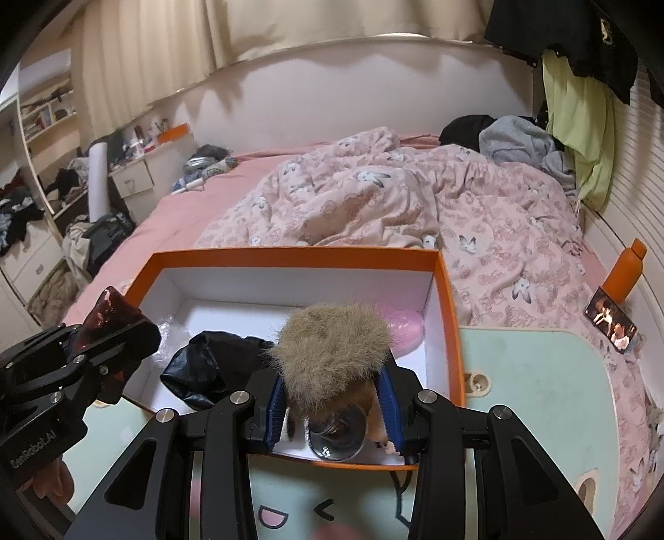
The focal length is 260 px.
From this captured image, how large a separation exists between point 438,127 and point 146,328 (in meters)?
1.276

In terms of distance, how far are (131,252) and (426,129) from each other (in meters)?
1.380

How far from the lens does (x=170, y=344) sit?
0.586 feet

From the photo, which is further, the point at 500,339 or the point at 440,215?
the point at 440,215

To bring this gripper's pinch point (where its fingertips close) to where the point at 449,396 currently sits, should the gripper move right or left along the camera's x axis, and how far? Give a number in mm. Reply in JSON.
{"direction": "right", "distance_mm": 56}

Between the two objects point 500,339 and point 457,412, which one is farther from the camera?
point 500,339

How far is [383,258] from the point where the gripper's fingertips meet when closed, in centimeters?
7.0

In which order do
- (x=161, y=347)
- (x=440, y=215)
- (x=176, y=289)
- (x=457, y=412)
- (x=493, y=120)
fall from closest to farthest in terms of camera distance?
(x=457, y=412) < (x=161, y=347) < (x=176, y=289) < (x=440, y=215) < (x=493, y=120)

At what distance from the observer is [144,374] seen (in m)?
0.171

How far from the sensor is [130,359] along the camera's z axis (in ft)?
0.296

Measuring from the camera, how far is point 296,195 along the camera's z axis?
73.1 cm

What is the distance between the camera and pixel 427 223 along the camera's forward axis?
48.4cm

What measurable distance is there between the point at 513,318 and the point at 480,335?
24.9cm

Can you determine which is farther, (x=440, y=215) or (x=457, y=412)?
(x=440, y=215)

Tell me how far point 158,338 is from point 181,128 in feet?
5.104

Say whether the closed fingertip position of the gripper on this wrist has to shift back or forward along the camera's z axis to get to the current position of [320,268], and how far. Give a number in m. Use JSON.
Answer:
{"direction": "forward", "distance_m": 0.048}

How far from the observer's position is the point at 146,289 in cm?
18.4

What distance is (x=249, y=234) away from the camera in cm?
64.4

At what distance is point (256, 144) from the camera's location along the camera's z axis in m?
1.219

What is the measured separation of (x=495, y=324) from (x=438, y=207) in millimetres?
391

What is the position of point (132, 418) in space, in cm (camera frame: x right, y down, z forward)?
(-17.9, 12.1, 15.0)

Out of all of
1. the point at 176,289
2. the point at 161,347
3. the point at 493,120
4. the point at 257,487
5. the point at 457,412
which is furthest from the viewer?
the point at 493,120

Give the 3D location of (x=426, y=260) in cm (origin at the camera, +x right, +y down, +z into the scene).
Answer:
(6.2, -1.4, 15.9)

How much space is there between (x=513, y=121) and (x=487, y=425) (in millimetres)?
1080

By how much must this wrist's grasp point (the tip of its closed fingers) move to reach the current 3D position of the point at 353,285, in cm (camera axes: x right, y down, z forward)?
(1.4, -3.4, 5.4)

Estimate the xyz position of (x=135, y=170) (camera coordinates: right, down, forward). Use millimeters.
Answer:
(-1062, -600, 969)

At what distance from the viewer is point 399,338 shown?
180 millimetres
